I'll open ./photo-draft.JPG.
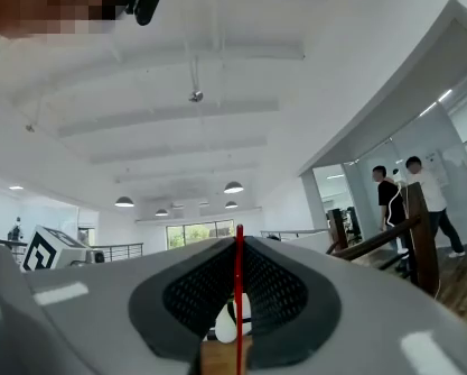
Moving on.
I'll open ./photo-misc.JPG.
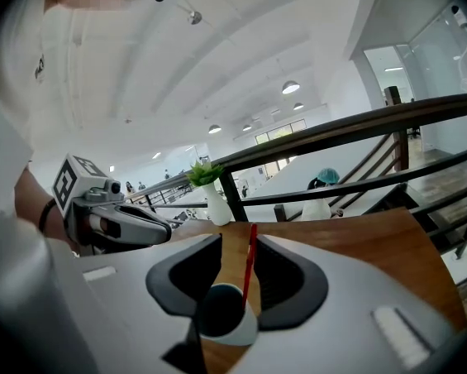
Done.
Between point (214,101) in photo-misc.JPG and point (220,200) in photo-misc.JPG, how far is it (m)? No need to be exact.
The distance is about 5.8 meters.
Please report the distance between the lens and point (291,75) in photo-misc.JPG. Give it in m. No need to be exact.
The camera is 3.7 meters from point (291,75) in photo-misc.JPG.
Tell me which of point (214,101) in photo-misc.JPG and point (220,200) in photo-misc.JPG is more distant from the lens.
It would be point (214,101) in photo-misc.JPG.
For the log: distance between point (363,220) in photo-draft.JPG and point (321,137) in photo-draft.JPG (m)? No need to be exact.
They're about 2.9 meters apart.
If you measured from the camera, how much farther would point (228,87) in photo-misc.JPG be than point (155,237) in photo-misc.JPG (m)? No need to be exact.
Around 3.9 meters deeper.
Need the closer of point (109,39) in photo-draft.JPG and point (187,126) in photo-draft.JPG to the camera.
The nearer one is point (109,39) in photo-draft.JPG.
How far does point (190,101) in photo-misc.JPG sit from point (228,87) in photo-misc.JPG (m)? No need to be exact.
Around 1.7 meters, point to point.
